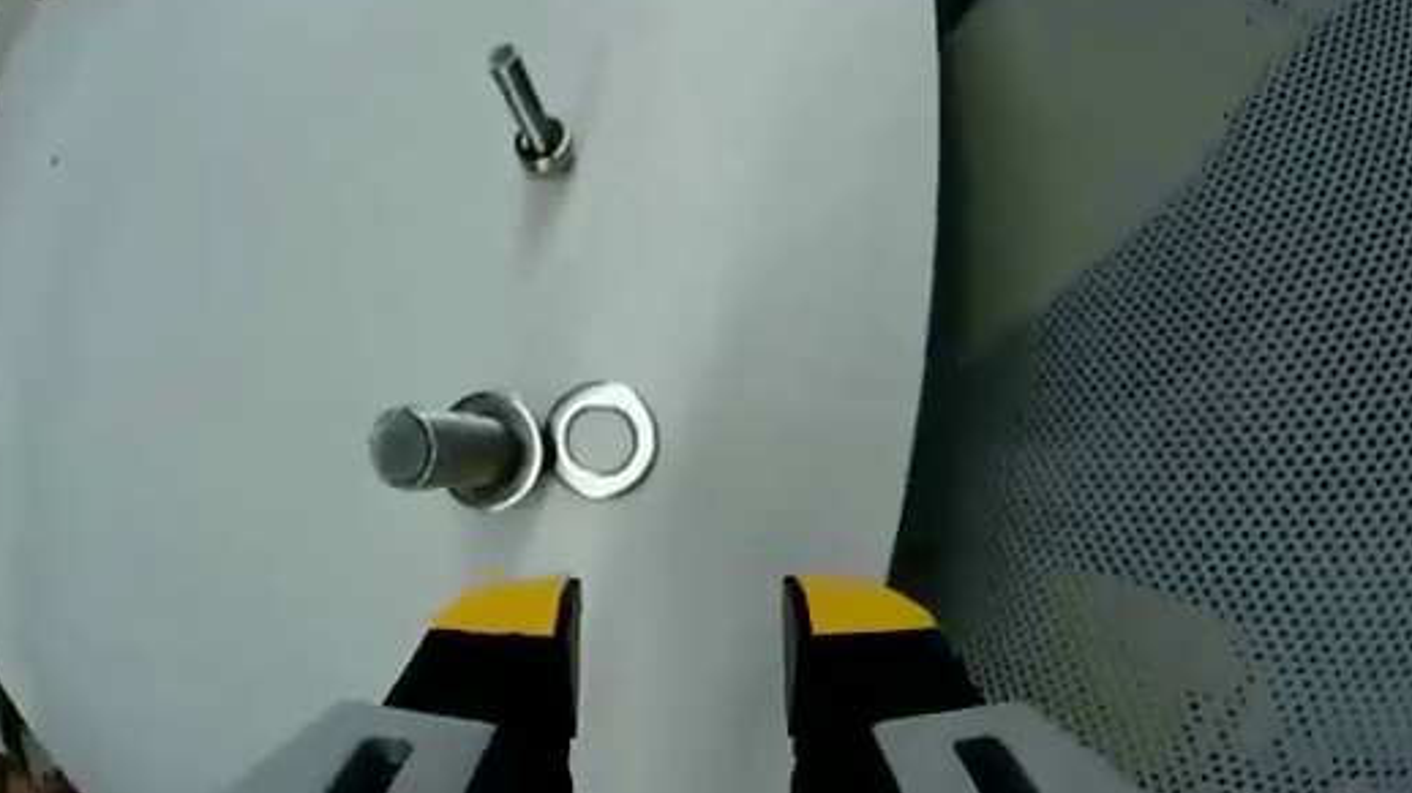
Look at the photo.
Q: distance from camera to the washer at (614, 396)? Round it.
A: 19 cm
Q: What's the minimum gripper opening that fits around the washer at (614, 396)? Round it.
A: 3 cm
